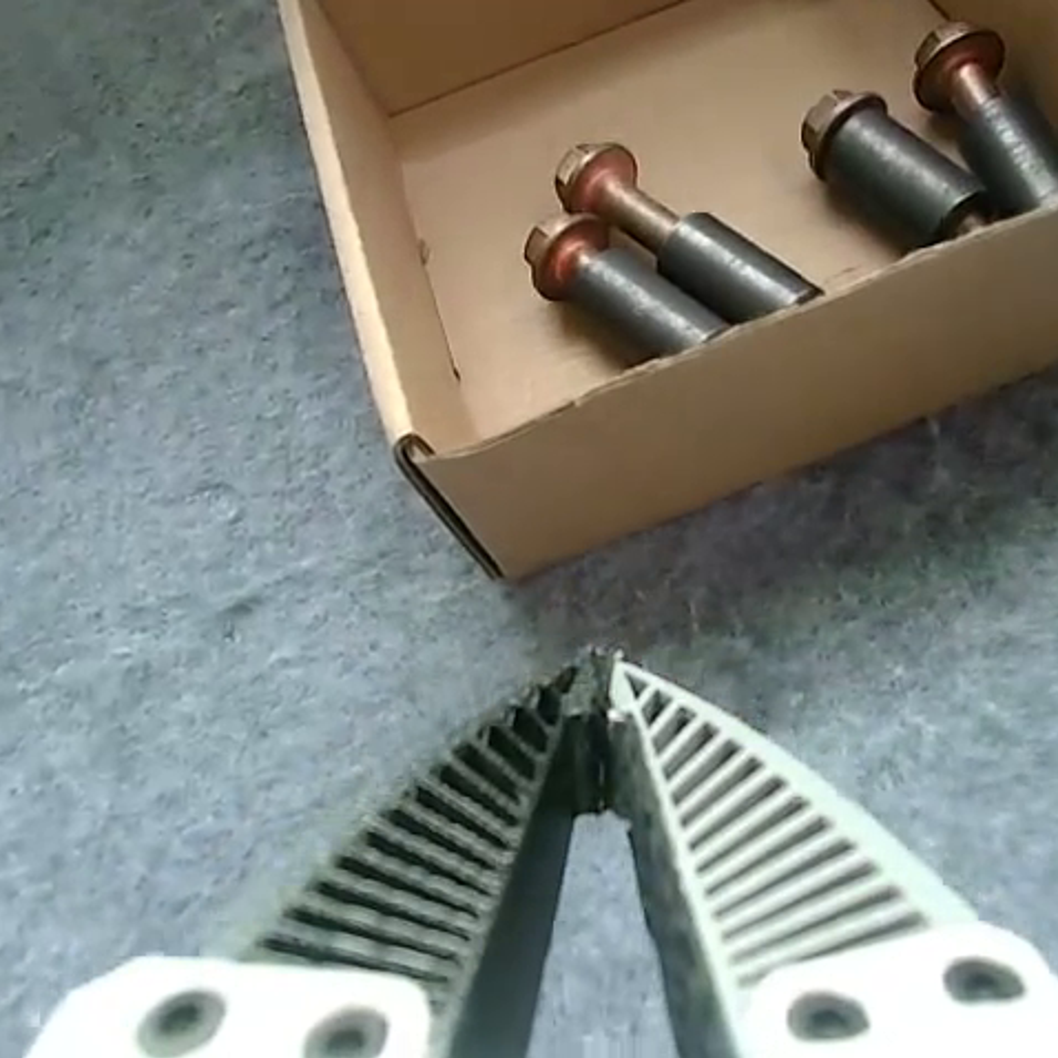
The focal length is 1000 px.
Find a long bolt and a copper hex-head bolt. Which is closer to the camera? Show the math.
Long bolt: pixel (711, 260), depth ≈ 20.5 cm
Copper hex-head bolt: pixel (598, 175), depth ≈ 22.7 cm
Comparison: 20.5 < 22.7
Closer: long bolt
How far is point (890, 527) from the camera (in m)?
0.19
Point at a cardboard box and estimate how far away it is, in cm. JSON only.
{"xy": [445, 109], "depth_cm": 26.9}
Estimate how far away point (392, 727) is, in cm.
18.9
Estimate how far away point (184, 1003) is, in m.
0.07
